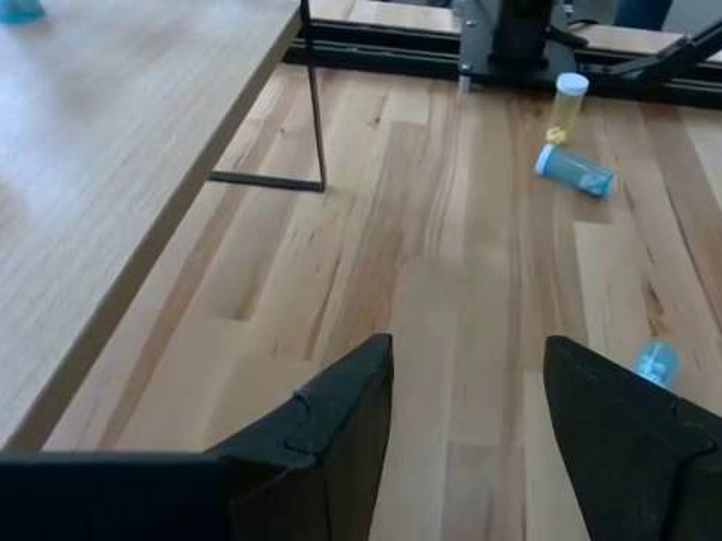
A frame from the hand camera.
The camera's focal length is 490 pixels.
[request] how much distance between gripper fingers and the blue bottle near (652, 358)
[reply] About 23cm
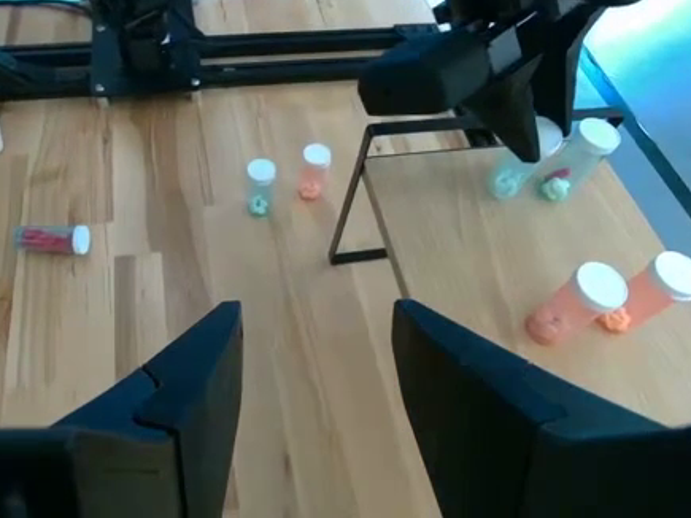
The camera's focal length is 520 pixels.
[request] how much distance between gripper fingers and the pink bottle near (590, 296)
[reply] About 22cm
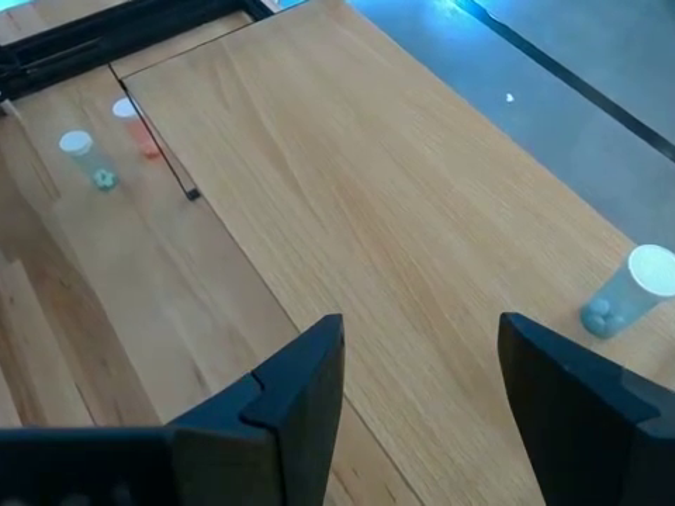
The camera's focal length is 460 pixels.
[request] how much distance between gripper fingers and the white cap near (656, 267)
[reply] About 15cm
